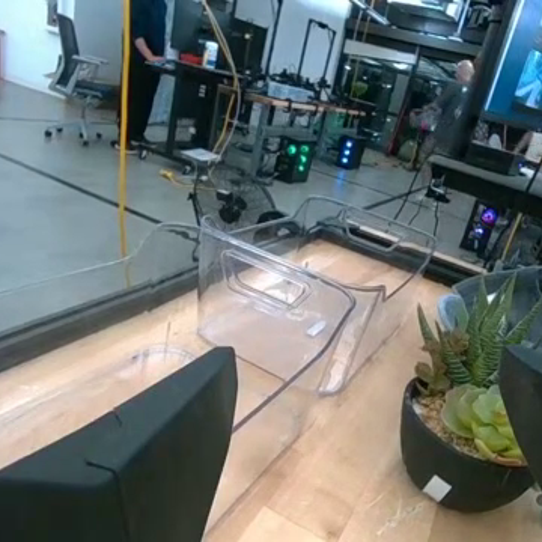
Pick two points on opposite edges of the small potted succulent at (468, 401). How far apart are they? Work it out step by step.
Real size: about 14.5 cm
Edges: (463, 511), (474, 303)
Size in the image = sqrt((474 - 463)^2 + (511 - 303)^2) = 208 px
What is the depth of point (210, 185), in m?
2.937
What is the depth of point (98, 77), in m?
5.072
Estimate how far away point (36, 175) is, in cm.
363.0
